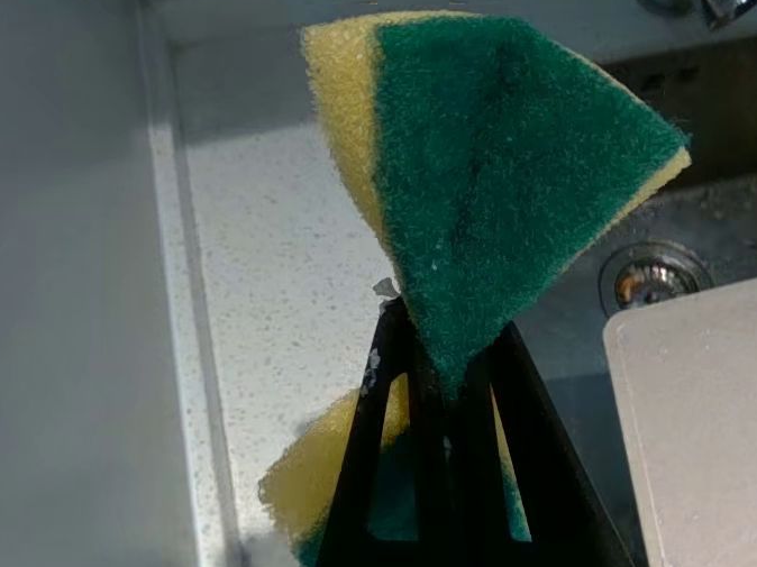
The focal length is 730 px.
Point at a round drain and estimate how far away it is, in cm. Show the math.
Location: (654, 271)
Endpoints: (599, 285), (699, 261)
Size in pixels = √((699 − 599)² + (285 − 261)²) = 103 px
Physical size ≈ 10.9 cm
Depth = focal length × physical size ÷ size in pixels = 730 × 10.9 ÷ 103 = 77.3 cm
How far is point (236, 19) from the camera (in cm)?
60.0
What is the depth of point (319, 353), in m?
0.492
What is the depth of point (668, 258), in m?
0.764
